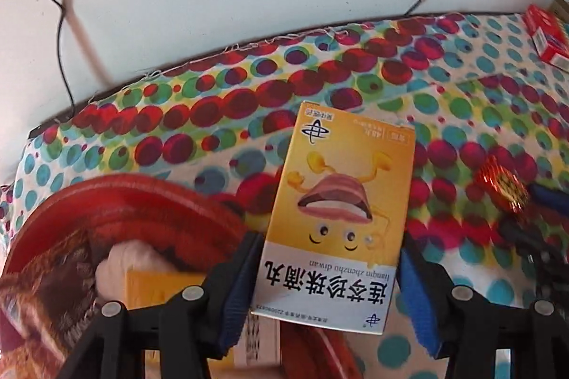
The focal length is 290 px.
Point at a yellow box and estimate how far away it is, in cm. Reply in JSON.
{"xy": [338, 217], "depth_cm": 10.6}
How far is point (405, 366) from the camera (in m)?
0.153
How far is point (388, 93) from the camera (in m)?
0.254
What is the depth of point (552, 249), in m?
0.152
